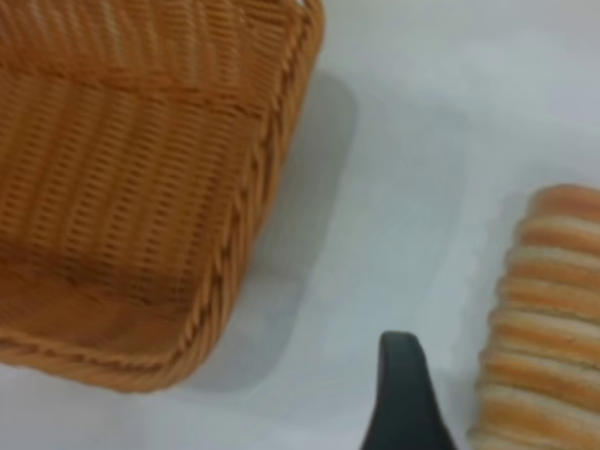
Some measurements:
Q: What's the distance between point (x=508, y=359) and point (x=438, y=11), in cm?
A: 21.3 centimeters
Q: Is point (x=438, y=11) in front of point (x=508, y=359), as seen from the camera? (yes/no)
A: No
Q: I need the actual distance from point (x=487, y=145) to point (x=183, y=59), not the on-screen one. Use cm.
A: 17.9 centimeters
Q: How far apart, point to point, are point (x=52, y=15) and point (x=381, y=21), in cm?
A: 19.6 centimeters
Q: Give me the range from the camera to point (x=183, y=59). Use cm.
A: 34.5 centimeters
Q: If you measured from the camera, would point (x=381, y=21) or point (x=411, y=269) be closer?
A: Point (x=411, y=269)
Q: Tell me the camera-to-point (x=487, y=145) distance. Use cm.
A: 32.3 centimeters
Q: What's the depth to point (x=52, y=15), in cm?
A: 35.2 centimeters
